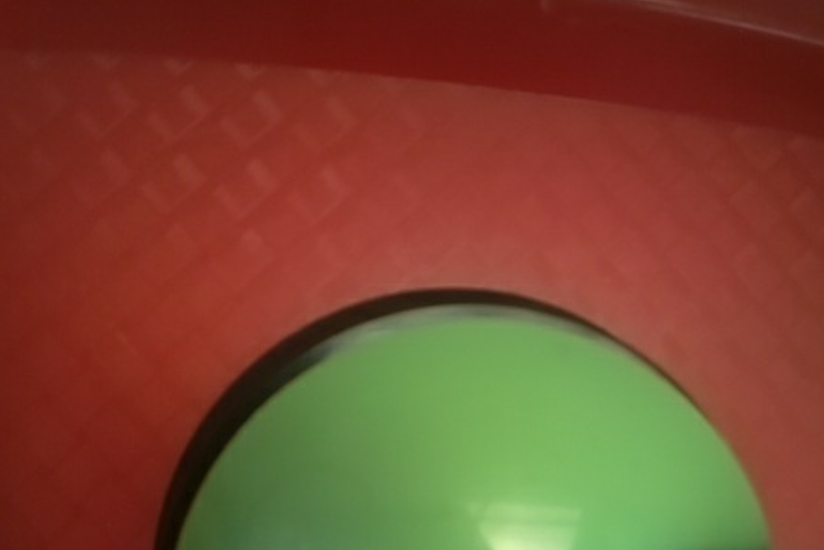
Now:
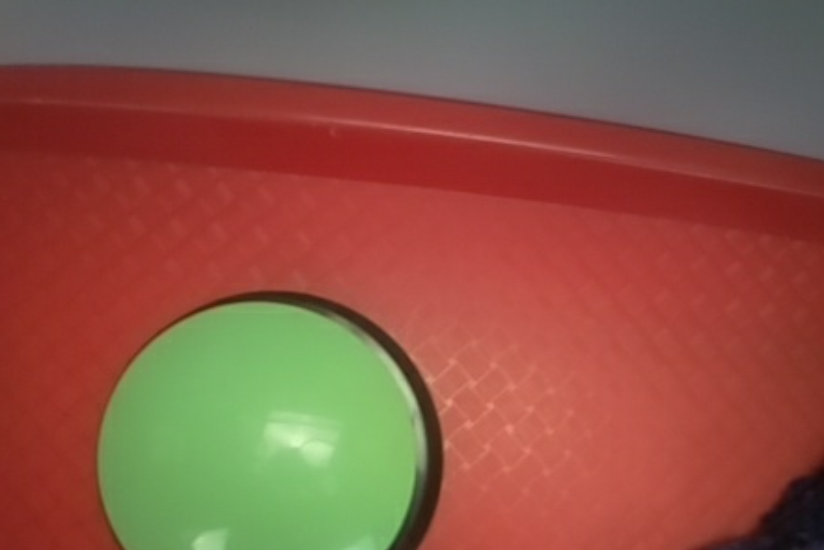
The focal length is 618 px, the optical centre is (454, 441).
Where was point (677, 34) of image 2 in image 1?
out of view
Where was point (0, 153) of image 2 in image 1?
out of view
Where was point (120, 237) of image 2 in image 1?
[160, 193]
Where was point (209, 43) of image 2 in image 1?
out of view
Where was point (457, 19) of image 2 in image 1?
out of view
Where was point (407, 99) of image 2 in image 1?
out of view
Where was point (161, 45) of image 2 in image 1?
out of view
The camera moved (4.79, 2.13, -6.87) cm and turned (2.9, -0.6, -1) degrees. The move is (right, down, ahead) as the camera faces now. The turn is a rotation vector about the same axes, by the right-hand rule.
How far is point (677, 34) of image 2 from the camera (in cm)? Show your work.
Match in image 1: out of view, so can't triangulate
Depth by eye ~ 14.3 cm
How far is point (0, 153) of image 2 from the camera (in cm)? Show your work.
Match in image 1: out of view, so can't triangulate
Depth by eye ~ 16.3 cm
